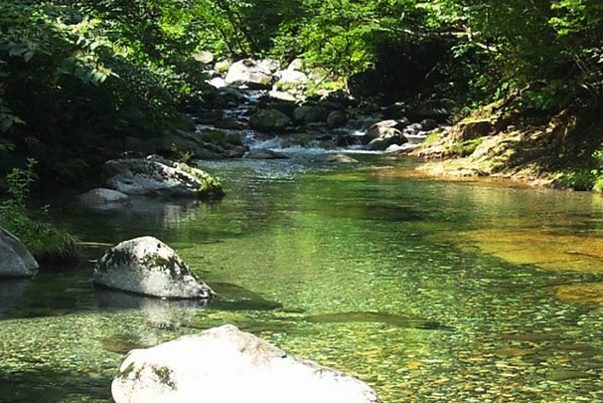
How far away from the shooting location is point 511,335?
27.0ft

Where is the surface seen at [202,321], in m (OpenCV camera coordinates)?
(-0.76, 0.94, 8.67)

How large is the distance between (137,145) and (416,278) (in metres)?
12.4

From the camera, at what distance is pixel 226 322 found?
8.67 metres

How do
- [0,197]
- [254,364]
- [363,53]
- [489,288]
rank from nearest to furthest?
[254,364] < [489,288] < [0,197] < [363,53]

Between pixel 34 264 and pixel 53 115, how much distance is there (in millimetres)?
7786

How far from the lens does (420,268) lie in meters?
11.5

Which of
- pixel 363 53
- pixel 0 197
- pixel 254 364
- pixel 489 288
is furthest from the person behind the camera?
pixel 363 53

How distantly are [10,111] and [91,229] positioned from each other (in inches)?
96.6

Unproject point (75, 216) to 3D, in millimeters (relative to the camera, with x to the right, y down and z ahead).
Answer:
(-3133, 234, 16051)

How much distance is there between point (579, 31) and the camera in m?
22.0

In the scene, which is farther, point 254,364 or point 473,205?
point 473,205

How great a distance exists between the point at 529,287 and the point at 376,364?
3.46 m

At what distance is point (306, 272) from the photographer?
11.3m

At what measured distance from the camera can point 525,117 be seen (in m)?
27.2

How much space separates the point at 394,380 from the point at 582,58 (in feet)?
55.9

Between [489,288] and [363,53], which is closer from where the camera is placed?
[489,288]

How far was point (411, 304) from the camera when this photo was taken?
944cm

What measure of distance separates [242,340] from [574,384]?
7.29 ft

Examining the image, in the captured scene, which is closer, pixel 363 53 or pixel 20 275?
pixel 20 275

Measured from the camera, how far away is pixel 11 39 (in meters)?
16.3

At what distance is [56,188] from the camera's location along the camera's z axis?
18998mm

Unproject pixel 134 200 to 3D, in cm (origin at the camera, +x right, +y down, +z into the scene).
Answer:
(-268, 1, 1852)
